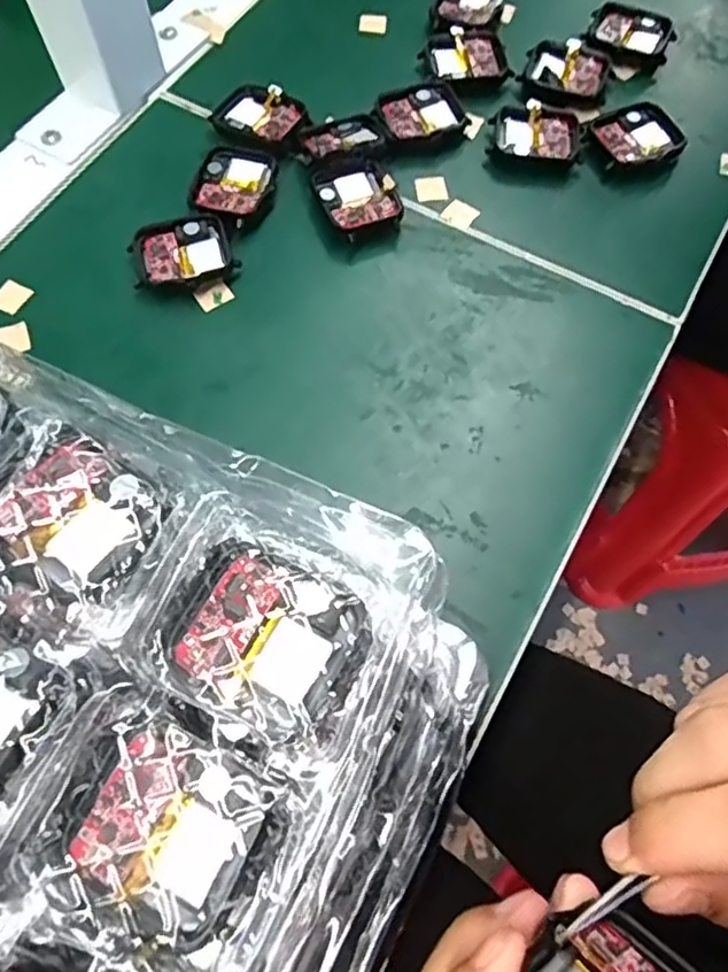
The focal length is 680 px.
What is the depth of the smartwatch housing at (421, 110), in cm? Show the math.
Edge pixels: (374, 113), (466, 113)
Real size ≈ 4.9 cm
Size in pixels = 466 - 374 = 92 px
Distance from the camera = focal length * real size / size in pixels = 680 * 4.9 / 92 = 36.2 cm
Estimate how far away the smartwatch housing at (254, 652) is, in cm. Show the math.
Edge pixels: (174, 596), (352, 687)
Real size ≈ 4.6 cm
Size in pixels = sqrt((352 - 174)^2 + (687 - 596)^2) = 200 px
Distance from the camera = focal length * real size / size in pixels = 680 * 4.6 / 200 = 15.6 cm
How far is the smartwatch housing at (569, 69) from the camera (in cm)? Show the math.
Edge pixels: (516, 77), (608, 76)
Real size ≈ 5.0 cm
Size in pixels = sqrt((608 - 516)^2 + (77 - 76)^2) = 92 px
Distance from the camera = focal length * real size / size in pixels = 680 * 5.0 / 92 = 37.0 cm
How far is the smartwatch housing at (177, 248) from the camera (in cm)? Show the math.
Edge pixels: (132, 262), (240, 262)
Real size ≈ 5.0 cm
Size in pixels = 240 - 132 = 108 px
Distance from the camera = focal length * real size / size in pixels = 680 * 5.0 / 108 = 31.5 cm
